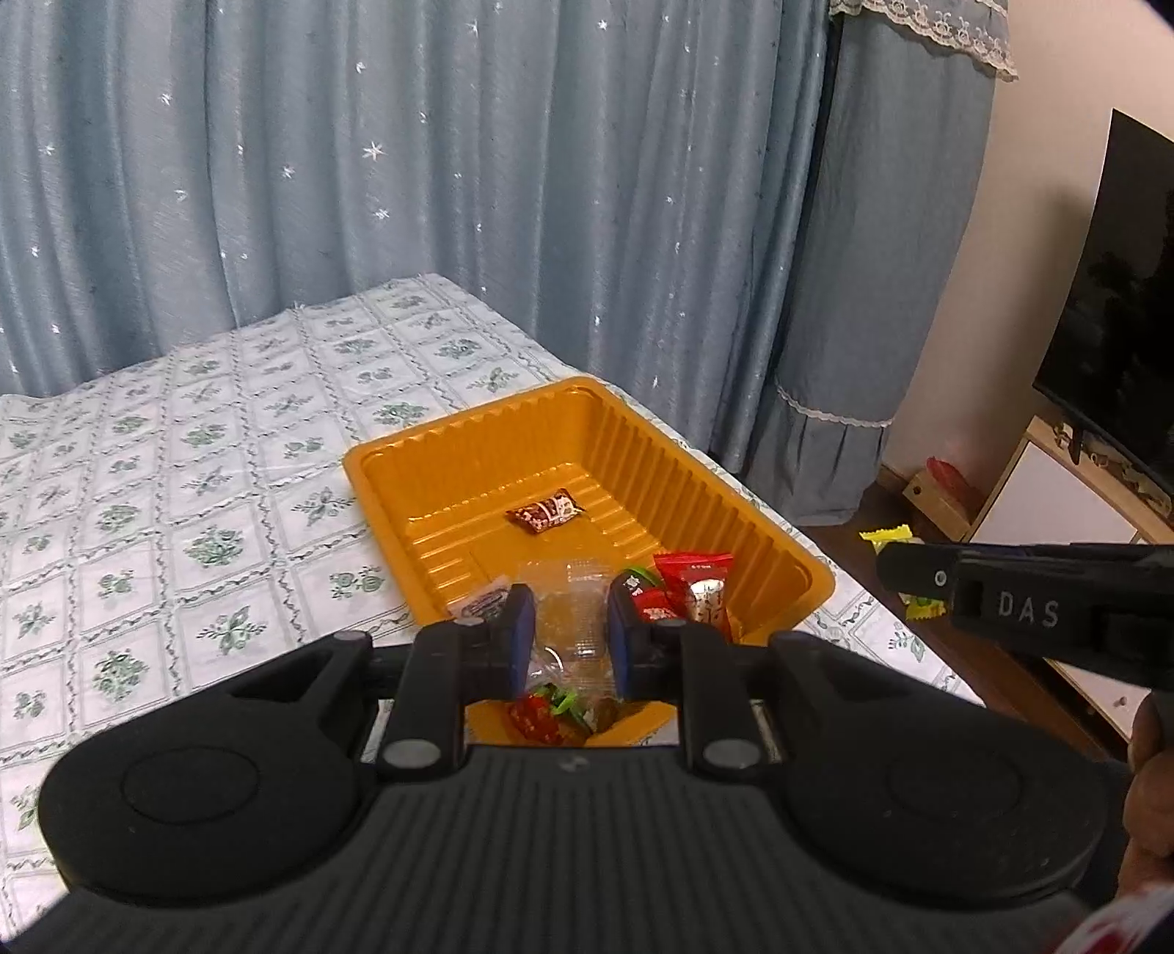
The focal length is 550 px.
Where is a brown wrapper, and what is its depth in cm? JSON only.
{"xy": [547, 509], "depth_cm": 41.0}
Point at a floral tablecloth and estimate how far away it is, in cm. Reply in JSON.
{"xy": [184, 454], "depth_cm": 45.6}
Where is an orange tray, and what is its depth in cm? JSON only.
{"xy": [470, 447], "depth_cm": 42.1}
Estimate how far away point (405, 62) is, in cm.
61.5
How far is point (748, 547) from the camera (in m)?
0.338
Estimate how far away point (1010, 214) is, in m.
0.946
